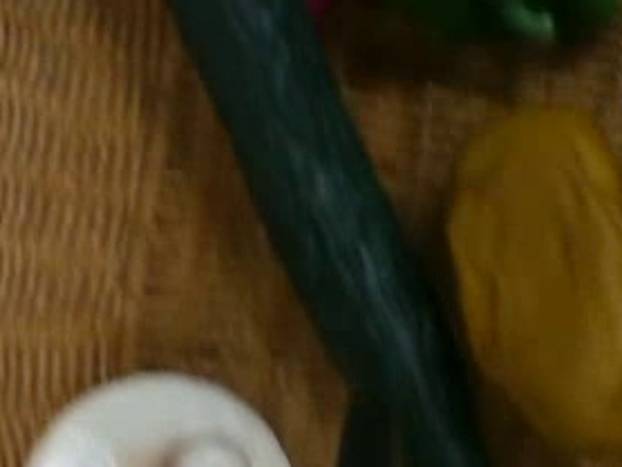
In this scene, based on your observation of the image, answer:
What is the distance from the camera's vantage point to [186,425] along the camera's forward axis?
37.8 centimetres

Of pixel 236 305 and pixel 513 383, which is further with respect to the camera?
pixel 236 305

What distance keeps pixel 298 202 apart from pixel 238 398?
2.49 inches

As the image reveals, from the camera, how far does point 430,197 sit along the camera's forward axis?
40.7 centimetres

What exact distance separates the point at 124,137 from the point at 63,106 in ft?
0.07

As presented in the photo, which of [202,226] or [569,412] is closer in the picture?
[569,412]

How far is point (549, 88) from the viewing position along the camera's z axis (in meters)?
0.40

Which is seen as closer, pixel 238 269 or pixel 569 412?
pixel 569 412

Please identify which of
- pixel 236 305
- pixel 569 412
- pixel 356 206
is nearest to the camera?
pixel 569 412

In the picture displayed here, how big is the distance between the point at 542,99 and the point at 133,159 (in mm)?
131

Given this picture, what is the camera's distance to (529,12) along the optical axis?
14.47 inches

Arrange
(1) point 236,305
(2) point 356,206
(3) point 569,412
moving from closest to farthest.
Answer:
1. (3) point 569,412
2. (2) point 356,206
3. (1) point 236,305

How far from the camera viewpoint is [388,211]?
37.3 cm

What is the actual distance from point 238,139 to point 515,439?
4.53 inches

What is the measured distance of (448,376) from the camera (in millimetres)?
364

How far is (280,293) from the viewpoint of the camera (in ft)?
1.37

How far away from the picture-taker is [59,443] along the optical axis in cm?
37.2

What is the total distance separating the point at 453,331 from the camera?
1.231 ft

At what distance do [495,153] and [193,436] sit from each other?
0.11m

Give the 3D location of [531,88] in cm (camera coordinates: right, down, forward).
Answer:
(6.6, -4.4, 40.2)

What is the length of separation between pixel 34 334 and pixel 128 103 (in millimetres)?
78

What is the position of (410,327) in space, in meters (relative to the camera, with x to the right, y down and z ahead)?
(0.027, 0.025, 0.362)

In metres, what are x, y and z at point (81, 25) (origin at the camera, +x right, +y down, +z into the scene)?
(-0.072, -0.066, 0.438)
